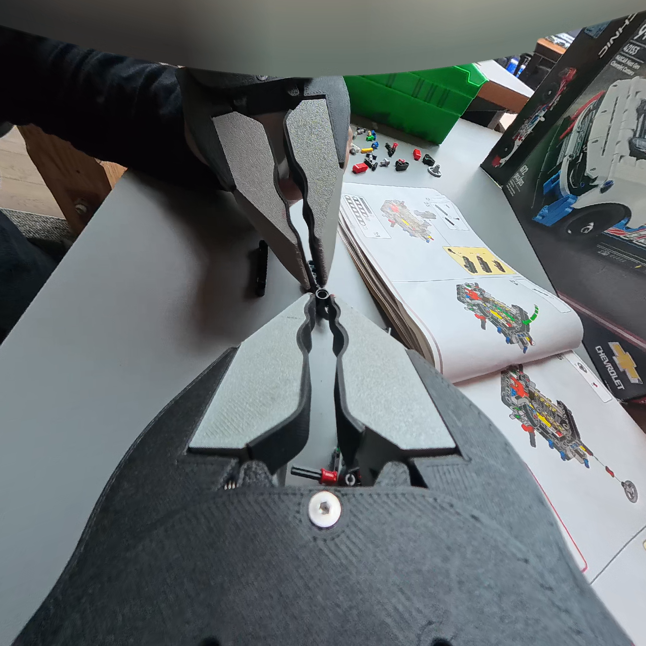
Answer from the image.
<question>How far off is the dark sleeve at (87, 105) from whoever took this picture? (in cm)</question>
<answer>~24.3 centimeters</answer>
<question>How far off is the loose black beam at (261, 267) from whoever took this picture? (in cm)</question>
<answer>~22.2 centimeters</answer>
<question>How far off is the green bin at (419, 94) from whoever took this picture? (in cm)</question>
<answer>~44.5 centimeters</answer>
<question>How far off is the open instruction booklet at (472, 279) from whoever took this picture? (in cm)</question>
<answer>~27.8 centimeters</answer>
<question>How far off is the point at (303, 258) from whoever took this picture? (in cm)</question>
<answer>~14.9 centimeters</answer>
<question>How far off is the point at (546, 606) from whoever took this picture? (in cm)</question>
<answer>~4.0 centimeters</answer>
